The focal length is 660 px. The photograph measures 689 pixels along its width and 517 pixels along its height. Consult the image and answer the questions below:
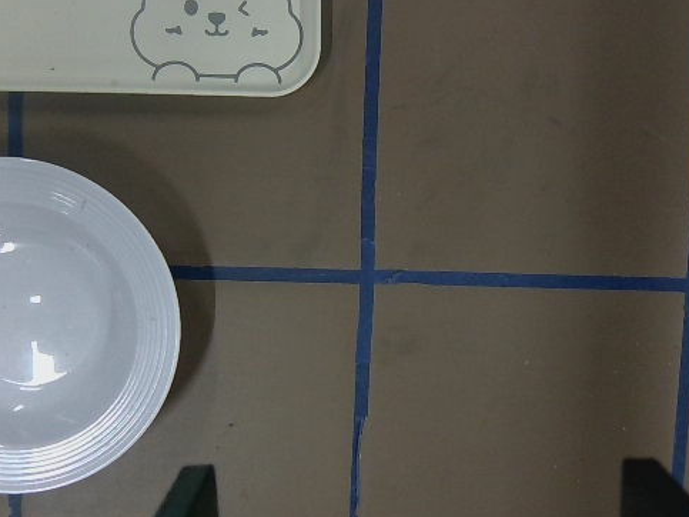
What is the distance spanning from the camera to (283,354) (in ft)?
1.58

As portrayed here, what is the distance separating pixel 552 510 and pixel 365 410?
0.527 feet

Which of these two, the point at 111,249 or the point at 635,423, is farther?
the point at 635,423

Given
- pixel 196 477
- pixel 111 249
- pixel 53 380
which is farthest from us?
pixel 53 380

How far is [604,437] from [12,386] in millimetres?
428

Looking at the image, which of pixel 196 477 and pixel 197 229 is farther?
pixel 197 229

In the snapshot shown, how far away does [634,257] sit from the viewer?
47.6 cm

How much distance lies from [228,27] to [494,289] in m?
0.26

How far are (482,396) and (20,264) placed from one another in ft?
1.11

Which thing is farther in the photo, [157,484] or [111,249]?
[157,484]

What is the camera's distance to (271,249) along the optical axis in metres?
0.47

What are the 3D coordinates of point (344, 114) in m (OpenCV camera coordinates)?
(0.000, -0.100, 0.461)

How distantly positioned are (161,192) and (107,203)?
0.04 meters

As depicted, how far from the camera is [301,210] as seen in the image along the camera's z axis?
1.539 ft

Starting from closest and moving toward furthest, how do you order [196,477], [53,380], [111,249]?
[196,477]
[111,249]
[53,380]

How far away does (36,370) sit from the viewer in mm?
476

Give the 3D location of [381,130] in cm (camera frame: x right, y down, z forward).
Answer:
(2.6, -9.0, 46.3)

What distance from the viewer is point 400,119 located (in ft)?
1.52

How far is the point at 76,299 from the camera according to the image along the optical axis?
0.47 metres

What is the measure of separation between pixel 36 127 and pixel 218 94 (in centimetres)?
12.8

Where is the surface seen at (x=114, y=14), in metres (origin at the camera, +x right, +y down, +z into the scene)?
(-0.155, -0.165, 0.449)

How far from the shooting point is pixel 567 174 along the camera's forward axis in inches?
18.43

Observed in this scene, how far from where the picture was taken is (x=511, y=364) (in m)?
0.48
